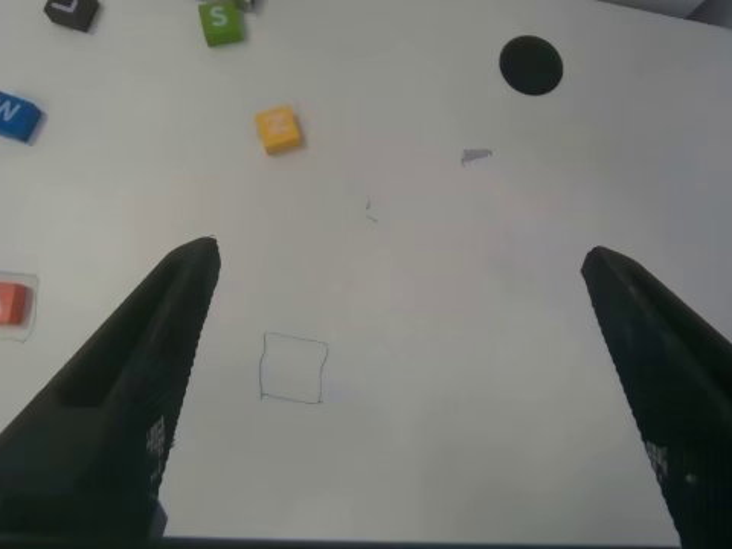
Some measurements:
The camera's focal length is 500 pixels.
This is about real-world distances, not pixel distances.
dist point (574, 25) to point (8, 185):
50.3 centimetres
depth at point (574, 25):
45.6 centimetres
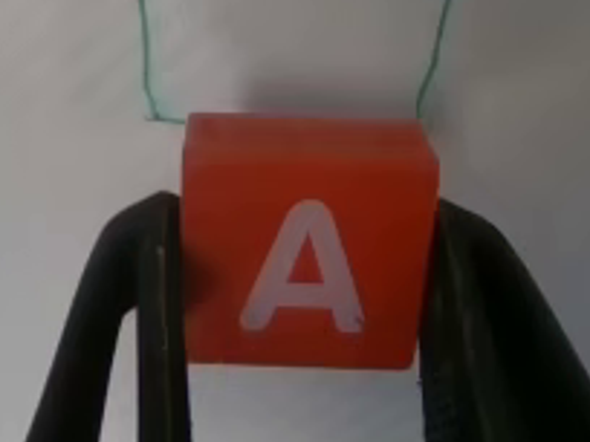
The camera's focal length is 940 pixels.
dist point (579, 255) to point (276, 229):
6.4 centimetres
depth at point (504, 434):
8.6 centimetres
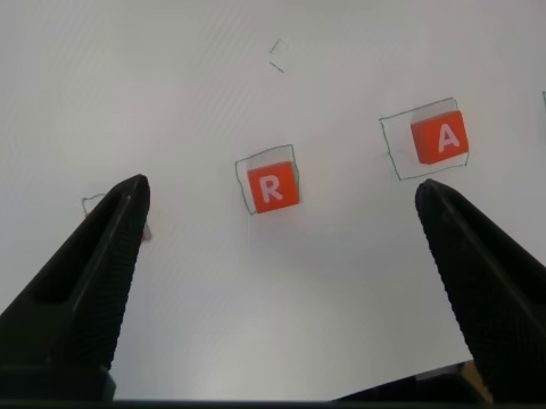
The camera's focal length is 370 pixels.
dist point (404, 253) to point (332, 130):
10.8 centimetres
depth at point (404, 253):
28.2 centimetres
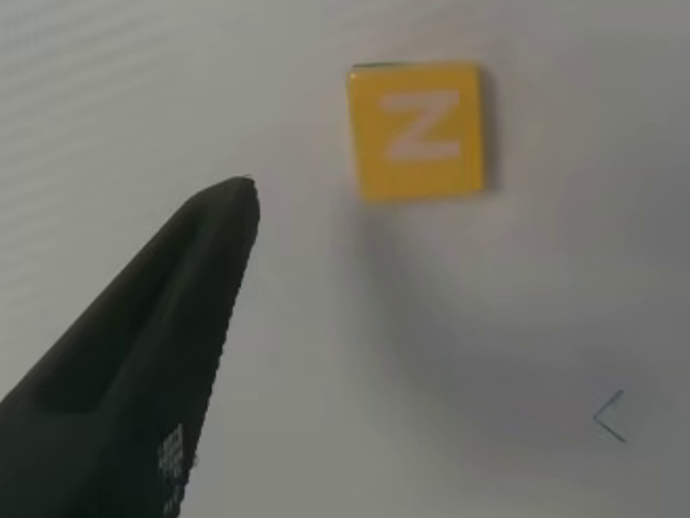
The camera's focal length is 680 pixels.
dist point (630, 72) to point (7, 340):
17.5 centimetres
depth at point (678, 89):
15.5 centimetres
